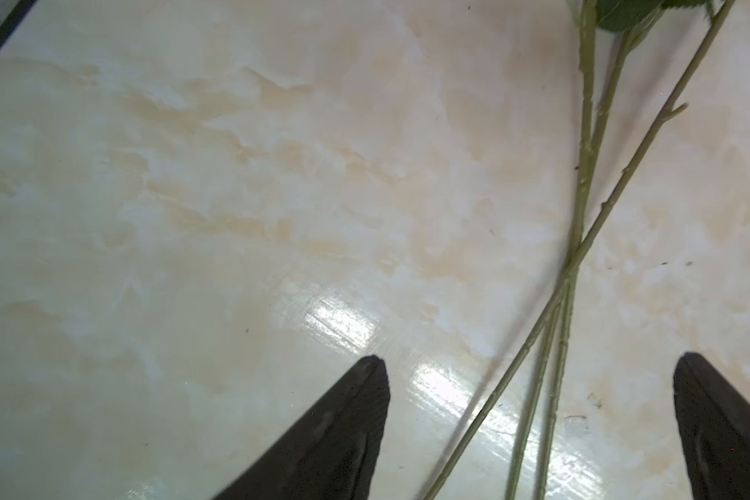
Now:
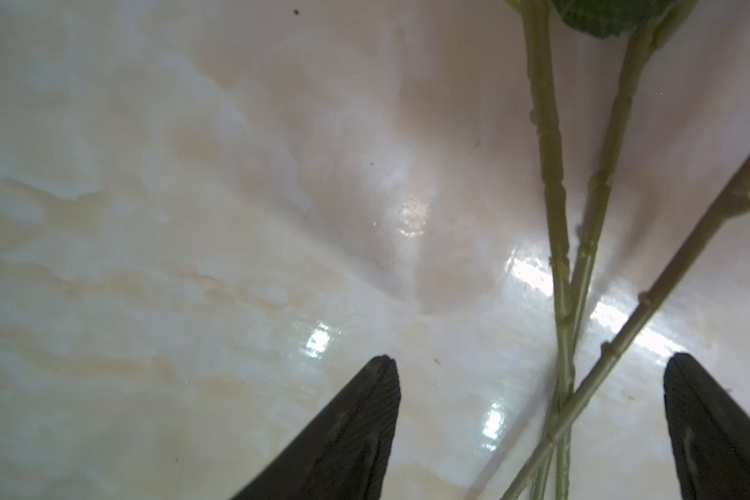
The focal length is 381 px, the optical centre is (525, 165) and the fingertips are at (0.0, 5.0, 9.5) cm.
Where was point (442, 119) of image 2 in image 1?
[529, 71]
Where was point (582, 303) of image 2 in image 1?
[587, 190]
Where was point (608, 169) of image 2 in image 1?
[607, 106]
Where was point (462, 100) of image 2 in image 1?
[540, 64]
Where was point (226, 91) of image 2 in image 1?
[417, 38]
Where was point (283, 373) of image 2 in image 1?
[380, 238]
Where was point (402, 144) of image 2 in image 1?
[505, 81]
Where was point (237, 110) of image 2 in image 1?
[419, 49]
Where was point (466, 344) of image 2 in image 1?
[514, 218]
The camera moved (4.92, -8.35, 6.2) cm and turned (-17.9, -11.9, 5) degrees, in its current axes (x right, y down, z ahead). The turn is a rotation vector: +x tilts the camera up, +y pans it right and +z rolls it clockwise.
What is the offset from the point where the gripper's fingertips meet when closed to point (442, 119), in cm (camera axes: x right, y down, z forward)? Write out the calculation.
In image 1: (529, 71)
Lens distortion: small
Without the rotation = (529, 71) rotated by (17.9, 11.9, -5) degrees = (601, -79)
Parallax in y = -79 - 119 = -198 px
Pixels from centre = -79 - 165 = -244 px
Depth = (focal length * move down - pixels from centre * move ahead) / parallax = (381 * (-8.35) - (-244) * 6.2) / (-198) = (-3181.35 - (-1512.8)) / (-198) = -1668.55 / (-198) = 8.4 cm
Right of the camera = (x - centre x) * depth / focal length = (442 - 525) * 8.4 / 381 = -1.8 cm
Down from the camera = (y - centre y) * depth / focal length = (119 - 165) * 8.4 / 381 = -1.0 cm
Offset = (right, down, depth) - fingertips = (-1.8, -1.0, 8.4) - (0.0, 5.0, 9.5) = (-1.8, -6.0, -1.1) cm
Between the fingers? no
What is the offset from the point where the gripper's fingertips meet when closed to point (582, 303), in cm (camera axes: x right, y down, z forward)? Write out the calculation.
In image 1: (587, 190)
Lens distortion: small
Without the rotation = (587, 190) rotated by (17.9, 11.9, -5) degrees = (673, 57)
Parallax in y = 57 - 303 = -246 px
Pixels from centre = 57 - 165 = -108 px
Depth = (focal length * move down - pixels from centre * move ahead) / parallax = (381 * (-8.35) - (-108) * 6.2) / (-246) = (-3181.35 - (-669.6)) / (-246) = -2511.75 / (-246) = 10.2 cm
Right of the camera: about 1.5 cm
Down from the camera: about 3.5 cm
Offset = (right, down, depth) - fingertips = (1.5, 3.5, 10.2) - (0.0, 5.0, 9.5) = (1.5, -1.5, 0.7) cm
Between the fingers? maybe
